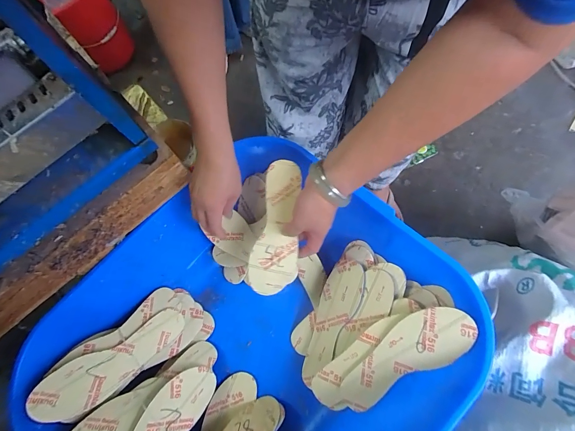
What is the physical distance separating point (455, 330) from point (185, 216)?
463 mm

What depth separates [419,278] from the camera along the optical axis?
0.47 metres

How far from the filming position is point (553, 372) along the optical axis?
0.43 meters

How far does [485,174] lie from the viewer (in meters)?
1.09

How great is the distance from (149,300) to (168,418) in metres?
0.20

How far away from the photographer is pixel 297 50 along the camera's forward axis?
561mm

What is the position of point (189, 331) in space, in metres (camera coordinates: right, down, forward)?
(-0.188, 0.222, 0.576)

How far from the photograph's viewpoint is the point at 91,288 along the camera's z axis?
0.51 metres

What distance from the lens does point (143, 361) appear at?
0.52 meters

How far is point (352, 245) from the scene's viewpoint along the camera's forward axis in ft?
1.74

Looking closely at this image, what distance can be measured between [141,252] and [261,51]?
0.48 meters

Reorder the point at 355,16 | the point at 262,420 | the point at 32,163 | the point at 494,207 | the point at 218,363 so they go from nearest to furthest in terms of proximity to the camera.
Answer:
the point at 32,163, the point at 355,16, the point at 262,420, the point at 218,363, the point at 494,207

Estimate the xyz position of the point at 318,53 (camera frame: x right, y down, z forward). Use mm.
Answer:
(58, -304, 565)

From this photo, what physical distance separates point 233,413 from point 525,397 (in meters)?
0.46

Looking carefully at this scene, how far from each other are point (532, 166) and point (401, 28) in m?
0.90

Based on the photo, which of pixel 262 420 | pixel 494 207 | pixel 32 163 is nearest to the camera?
pixel 32 163

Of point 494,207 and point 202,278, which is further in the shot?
point 494,207

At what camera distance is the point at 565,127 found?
112.7 cm

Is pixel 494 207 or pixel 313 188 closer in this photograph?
pixel 313 188

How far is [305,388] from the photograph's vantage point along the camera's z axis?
1.767ft

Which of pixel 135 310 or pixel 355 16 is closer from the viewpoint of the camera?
pixel 355 16

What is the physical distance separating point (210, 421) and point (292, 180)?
1.498 ft

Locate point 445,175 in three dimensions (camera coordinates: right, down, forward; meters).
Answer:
(0.586, -0.148, 1.121)
